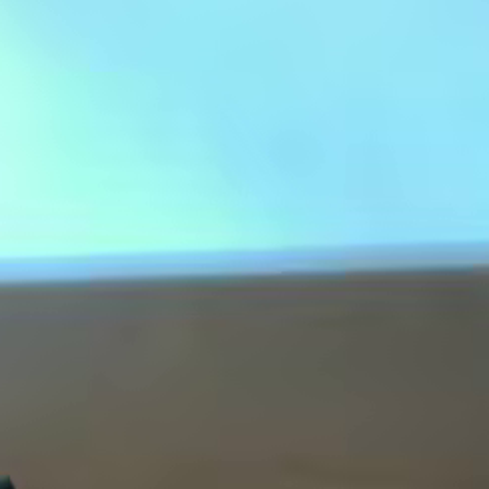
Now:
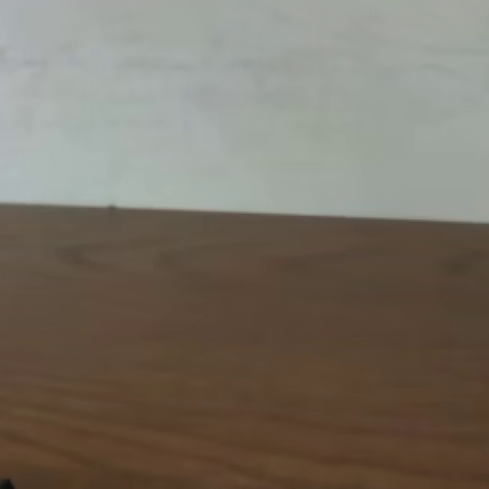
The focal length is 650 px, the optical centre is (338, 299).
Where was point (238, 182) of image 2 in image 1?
[254, 241]
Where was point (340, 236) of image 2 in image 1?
[348, 285]
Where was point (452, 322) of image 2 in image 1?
[449, 364]
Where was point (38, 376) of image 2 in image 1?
[104, 442]
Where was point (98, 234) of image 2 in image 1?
[135, 299]
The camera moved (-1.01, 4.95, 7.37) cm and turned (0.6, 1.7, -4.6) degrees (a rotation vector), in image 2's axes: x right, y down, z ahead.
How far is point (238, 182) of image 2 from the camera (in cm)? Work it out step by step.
Match in image 1: (254, 241)
Lens distortion: small
Corrected for the turn = (254, 241) rotated by (-0.6, -1.7, 4.6) degrees = (239, 240)
Disparity in y = 240 - 182 = 58 px
Pixels from centre = 240 - 299 = -59 px
Depth = (focal length * move down - pixels from centre * move ahead) / disparity = (650 * 4.95 - (-59) * 7.37) / 58 = (3217.5 - (-434.83)) / 58 = 3652.33 / 58 = 63.0 cm
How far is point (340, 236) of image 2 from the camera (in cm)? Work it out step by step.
Match in image 1: (348, 285)
Lens distortion: small
Corrected for the turn = (348, 285) rotated by (-0.6, -1.7, 4.6) degrees = (330, 292)
Disparity in y = 292 - 236 = 56 px
Pixels from centre = 292 - 299 = -7 px
Depth = (focal length * move down - pixels from centre * move ahead) / disparity = (650 * 4.95 - (-7) * 7.37) / 56 = (3217.5 - (-51.59)) / 56 = 3269.09 / 56 = 58.4 cm
